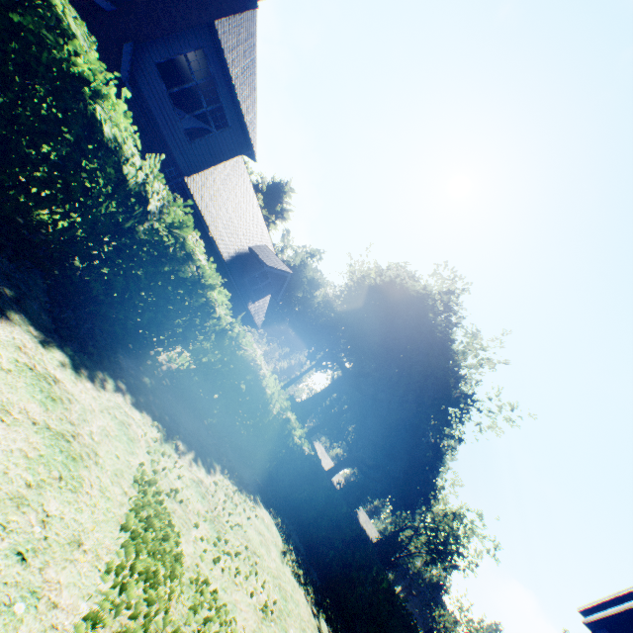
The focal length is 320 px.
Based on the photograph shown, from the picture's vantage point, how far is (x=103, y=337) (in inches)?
224

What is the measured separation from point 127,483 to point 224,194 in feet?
53.5

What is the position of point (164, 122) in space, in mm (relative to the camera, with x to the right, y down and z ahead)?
(-6097, -7805, 12711)

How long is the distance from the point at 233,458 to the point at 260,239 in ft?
51.4

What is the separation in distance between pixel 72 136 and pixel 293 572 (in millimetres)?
11316

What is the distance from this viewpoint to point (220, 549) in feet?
18.7

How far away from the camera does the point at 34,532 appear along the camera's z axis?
2.47m

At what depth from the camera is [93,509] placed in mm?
3133

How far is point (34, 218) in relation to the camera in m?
5.32

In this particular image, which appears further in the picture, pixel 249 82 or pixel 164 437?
pixel 249 82

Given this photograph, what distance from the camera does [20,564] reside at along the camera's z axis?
88.7 inches

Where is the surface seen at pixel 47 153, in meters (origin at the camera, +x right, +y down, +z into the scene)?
(-3.74, -2.26, 4.40)

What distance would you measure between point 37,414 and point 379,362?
47247mm

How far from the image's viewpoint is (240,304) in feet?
65.2

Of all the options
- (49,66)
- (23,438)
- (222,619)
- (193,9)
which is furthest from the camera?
(193,9)

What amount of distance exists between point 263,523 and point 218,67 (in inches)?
648

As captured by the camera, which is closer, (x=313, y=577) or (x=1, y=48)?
(x=1, y=48)

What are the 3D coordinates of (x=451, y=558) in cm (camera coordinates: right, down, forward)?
(2391, 4284, 5606)

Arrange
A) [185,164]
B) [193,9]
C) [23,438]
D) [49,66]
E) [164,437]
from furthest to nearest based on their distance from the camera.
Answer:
[185,164]
[193,9]
[164,437]
[49,66]
[23,438]

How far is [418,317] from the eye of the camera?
128 feet

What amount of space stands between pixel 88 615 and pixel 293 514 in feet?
48.7

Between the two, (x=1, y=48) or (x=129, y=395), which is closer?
(x=1, y=48)

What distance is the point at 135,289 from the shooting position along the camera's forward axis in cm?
575
